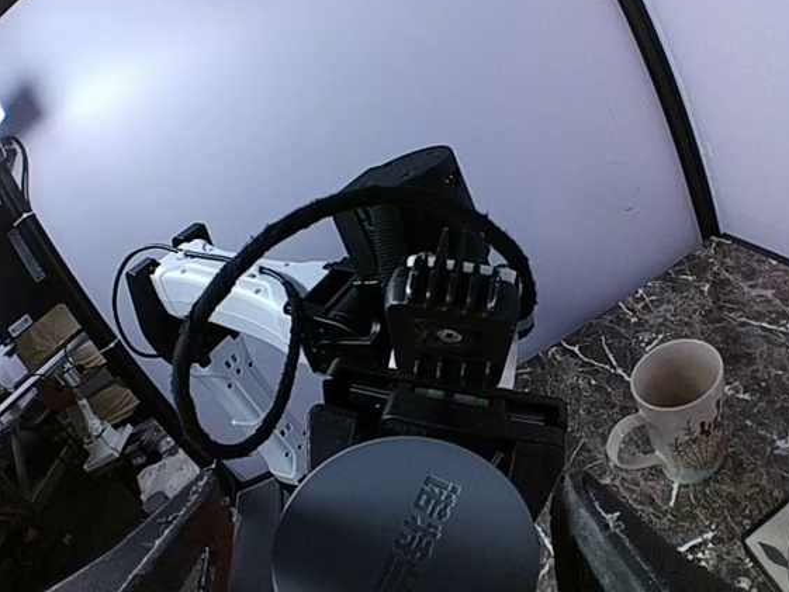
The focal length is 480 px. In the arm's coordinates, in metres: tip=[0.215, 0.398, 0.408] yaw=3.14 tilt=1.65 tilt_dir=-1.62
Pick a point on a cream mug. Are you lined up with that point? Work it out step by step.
Cream mug: pixel (677, 381)
Where the gripper would land if it went straight down: (392, 500)
Offset right in the picture ~ 0.169 m
Offset up in the picture ~ 0.276 m
Picture right, in the arm's axes = (cos(yaw), sin(yaw)) = (cos(3.14), sin(3.14)) = (-1.000, 0.002)
Picture up, in the arm's axes = (-sin(yaw), cos(yaw)) = (-0.002, -1.000)
Move = offset right * picture right + offset up * picture up = 0.169 * (-1.000, 0.002) + 0.276 * (-0.002, -1.000) = (-0.170, -0.276) m
Goal = tip + move = (0.215, 0.398) + (-0.170, -0.276) = (0.045, 0.122) m
Distance to move = sqrt((-0.170)**2 + (-0.276)**2) = 0.324 m
Lined up (within 0.02 m)? 0.324 >= 0.02, so no
